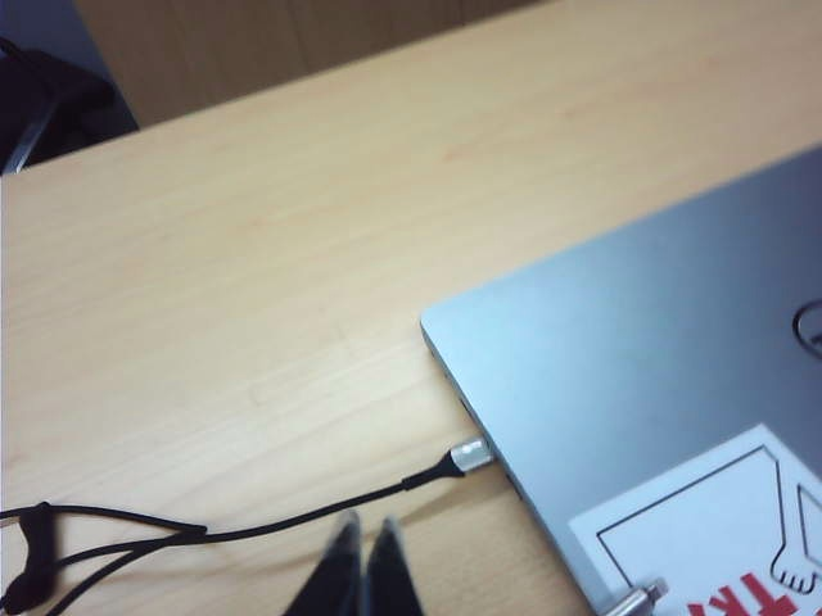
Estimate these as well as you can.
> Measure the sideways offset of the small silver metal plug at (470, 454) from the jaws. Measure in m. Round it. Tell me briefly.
Something like 0.03 meters right.
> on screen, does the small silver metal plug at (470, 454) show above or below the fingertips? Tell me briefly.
In the frame, the small silver metal plug at (470, 454) is above the fingertips.
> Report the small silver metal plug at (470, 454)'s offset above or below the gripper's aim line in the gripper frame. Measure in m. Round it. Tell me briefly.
It's 0.10 meters down.
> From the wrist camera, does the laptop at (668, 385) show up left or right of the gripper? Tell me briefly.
Right, judging by the image.
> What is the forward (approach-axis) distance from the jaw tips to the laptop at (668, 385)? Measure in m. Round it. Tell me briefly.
Roughly 0.14 meters.
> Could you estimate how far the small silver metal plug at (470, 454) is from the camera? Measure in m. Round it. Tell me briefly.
It's roughly 0.25 meters from the lens.
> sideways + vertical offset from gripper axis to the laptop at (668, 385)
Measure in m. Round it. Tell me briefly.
It's 0.12 meters right and 0.07 meters down.
